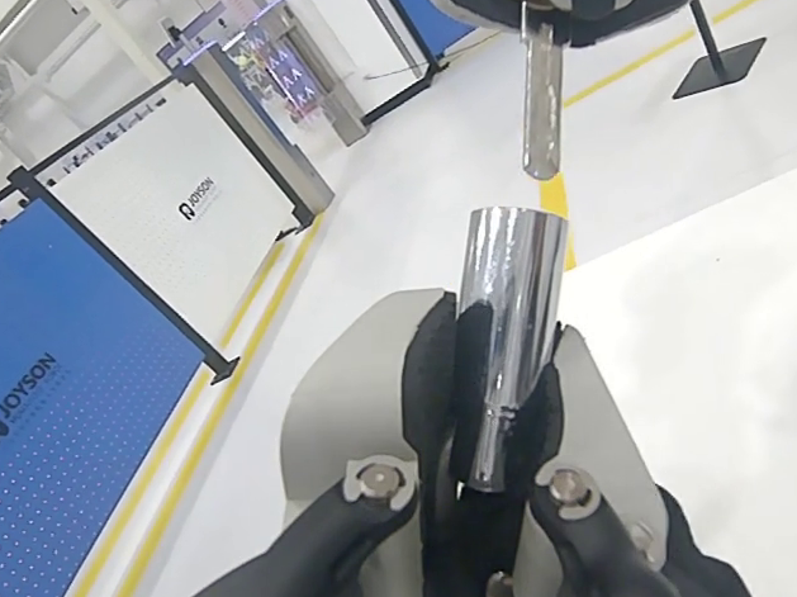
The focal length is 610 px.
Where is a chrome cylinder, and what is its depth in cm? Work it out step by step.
Pixel: (515, 247)
Opposite edges: (485, 491), (521, 208)
Span in pixels = √((521 − 485)² + (491 − 208)²) = 285 px
True span ≈ 5.0 cm
Distance from the camera = focal length × true span / span in pixels = 610 × 5.0 / 285 = 10.7 cm
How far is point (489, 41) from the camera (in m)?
4.87
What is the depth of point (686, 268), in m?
0.55
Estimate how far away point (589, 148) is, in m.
2.39
